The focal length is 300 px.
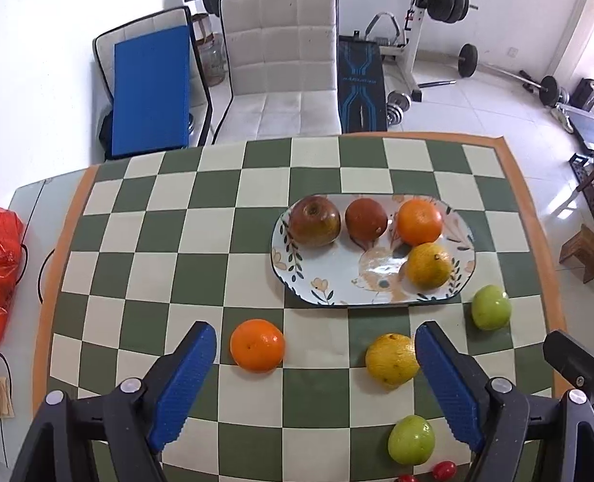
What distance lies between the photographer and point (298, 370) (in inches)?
12.83

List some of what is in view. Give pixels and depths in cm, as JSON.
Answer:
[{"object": "dark red fruit", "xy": [366, 220], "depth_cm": 34.9}, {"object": "oval floral plate", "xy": [336, 287], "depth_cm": 35.9}, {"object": "yellow orange", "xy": [429, 264], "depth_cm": 31.3}, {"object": "white chair", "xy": [280, 61], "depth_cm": 90.7}, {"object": "red apple", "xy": [314, 221], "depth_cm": 34.3}, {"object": "blue panel", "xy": [152, 97], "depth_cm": 81.0}]

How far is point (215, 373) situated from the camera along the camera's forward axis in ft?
1.076

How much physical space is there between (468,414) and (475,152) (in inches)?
21.10

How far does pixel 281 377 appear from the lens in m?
0.323

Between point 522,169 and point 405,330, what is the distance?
1642 millimetres

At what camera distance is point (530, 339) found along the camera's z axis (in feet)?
1.019

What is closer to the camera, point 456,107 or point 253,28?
point 253,28

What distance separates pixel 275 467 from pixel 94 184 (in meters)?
0.568

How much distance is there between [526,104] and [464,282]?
2371 millimetres

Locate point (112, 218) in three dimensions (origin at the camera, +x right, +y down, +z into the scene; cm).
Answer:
(-31.8, -3.9, 44.0)

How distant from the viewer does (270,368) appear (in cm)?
30.1

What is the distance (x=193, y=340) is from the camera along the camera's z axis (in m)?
0.099

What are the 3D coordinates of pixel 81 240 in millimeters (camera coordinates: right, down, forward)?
(-384, -2, 426)

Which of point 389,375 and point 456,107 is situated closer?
point 389,375

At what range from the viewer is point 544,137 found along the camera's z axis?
1.480m

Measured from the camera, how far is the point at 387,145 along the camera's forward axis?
47.2 cm

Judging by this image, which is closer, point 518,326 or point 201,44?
point 518,326
